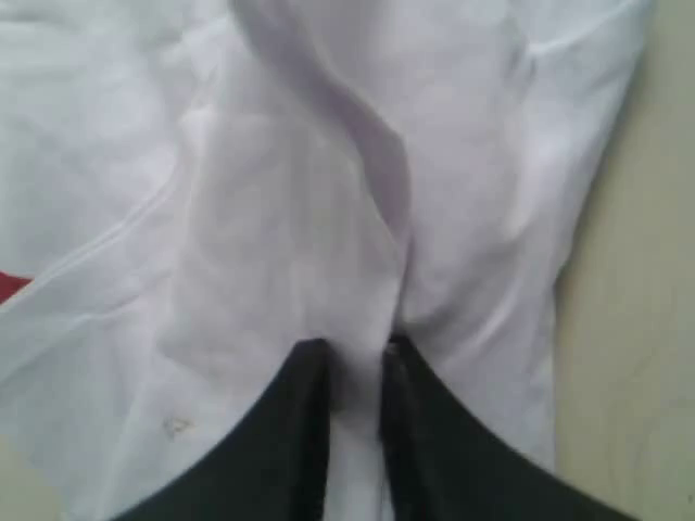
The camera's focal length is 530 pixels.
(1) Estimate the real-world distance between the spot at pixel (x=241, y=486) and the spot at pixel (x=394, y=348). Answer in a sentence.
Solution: It's about 4.9 cm.
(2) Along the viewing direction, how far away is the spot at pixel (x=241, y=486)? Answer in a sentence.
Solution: The spot at pixel (x=241, y=486) sits about 6.6 cm away.
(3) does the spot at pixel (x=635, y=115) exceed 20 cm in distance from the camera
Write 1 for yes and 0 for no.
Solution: 0
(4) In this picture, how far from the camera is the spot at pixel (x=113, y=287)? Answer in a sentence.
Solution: The depth is 17.0 cm.
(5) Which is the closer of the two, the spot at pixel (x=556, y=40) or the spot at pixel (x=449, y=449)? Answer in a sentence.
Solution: The spot at pixel (x=449, y=449) sits closer.
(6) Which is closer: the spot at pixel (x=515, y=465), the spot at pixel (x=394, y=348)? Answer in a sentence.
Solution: The spot at pixel (x=515, y=465) sits closer.
